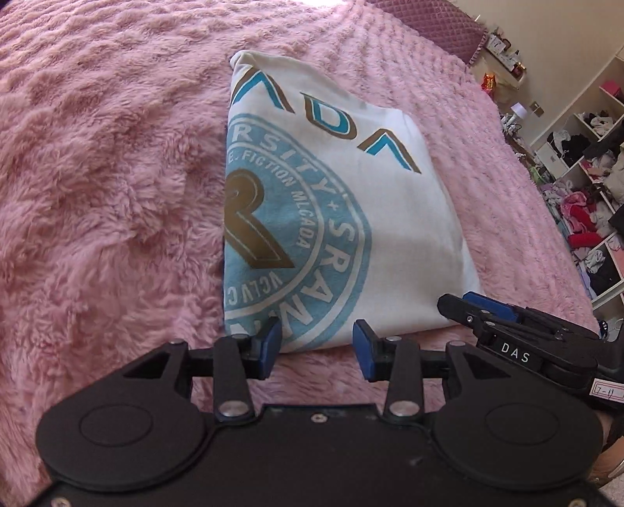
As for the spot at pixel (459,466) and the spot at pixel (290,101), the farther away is the spot at pixel (290,101).
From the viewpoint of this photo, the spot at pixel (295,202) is seven inches away.
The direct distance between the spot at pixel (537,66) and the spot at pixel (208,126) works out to one hundred eight inches.
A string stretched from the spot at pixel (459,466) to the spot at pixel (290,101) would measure eleven inches.
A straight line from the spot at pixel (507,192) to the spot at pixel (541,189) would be eighty-three inches long.
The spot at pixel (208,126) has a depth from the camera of eight inches.
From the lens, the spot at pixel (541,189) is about seventy-seven inches away.
